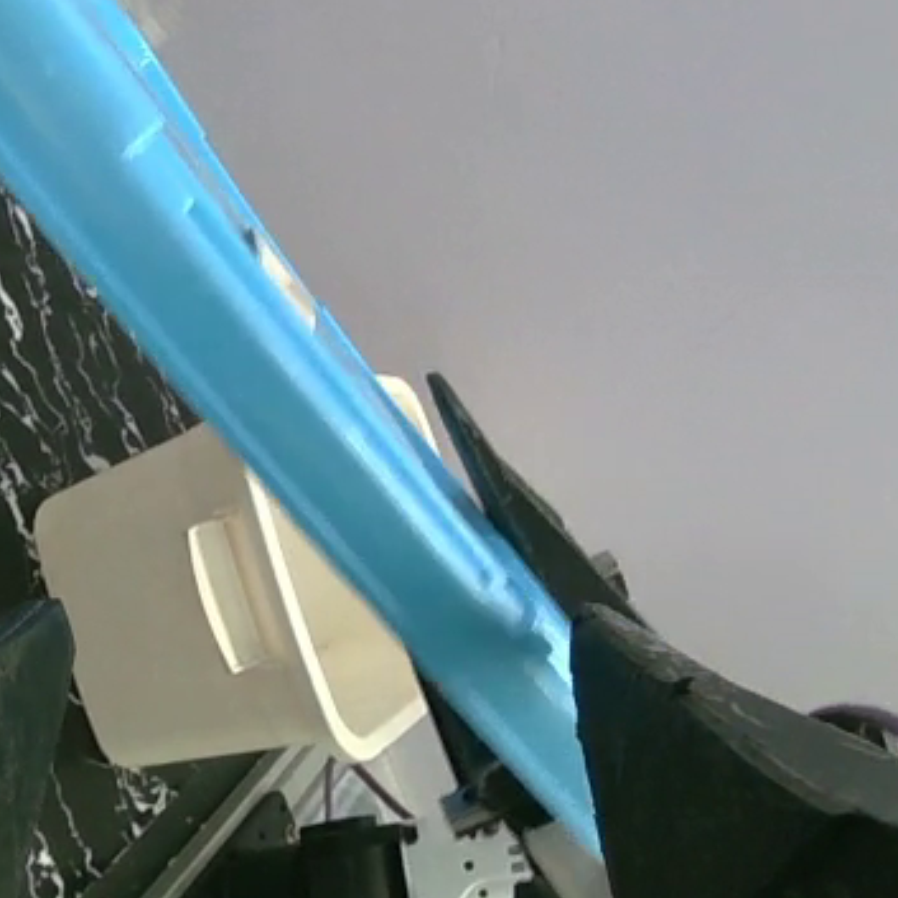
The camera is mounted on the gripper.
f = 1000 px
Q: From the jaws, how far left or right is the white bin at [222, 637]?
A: left: 54 millimeters
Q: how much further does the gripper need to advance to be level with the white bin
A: approx. 203 millimeters
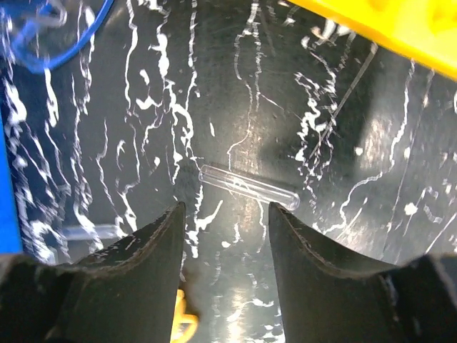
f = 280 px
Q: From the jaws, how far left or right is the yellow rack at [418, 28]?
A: right: 95 millimeters
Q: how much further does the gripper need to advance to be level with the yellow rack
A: approx. 63 millimeters
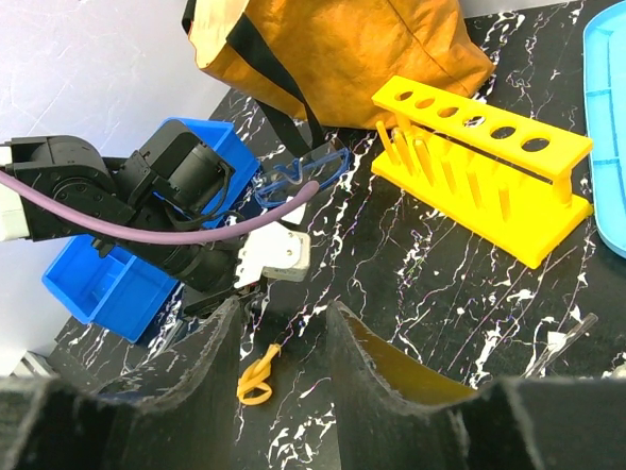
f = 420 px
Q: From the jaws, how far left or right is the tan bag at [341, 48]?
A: right: 64 millimeters
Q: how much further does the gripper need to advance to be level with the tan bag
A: approx. 418 millimeters
